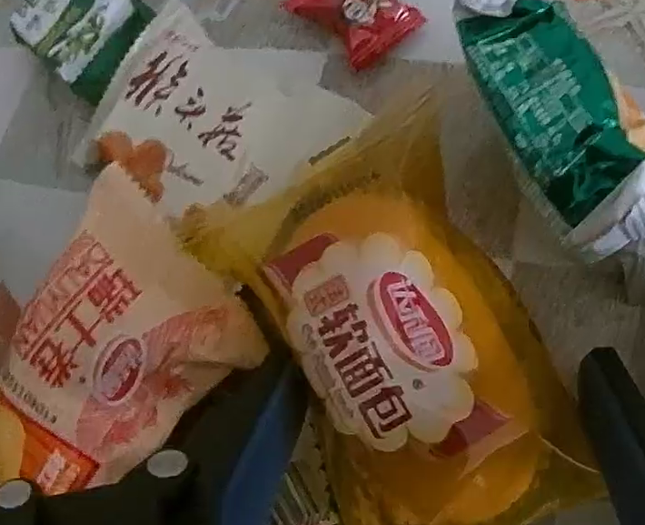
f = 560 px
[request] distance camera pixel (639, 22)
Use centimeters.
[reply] 15.1
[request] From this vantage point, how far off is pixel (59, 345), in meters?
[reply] 0.121
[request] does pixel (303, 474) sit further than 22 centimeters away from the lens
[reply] nope
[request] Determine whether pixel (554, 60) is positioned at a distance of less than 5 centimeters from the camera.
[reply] nope
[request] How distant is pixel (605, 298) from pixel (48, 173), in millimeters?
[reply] 187
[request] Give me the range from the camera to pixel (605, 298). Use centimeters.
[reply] 13.2
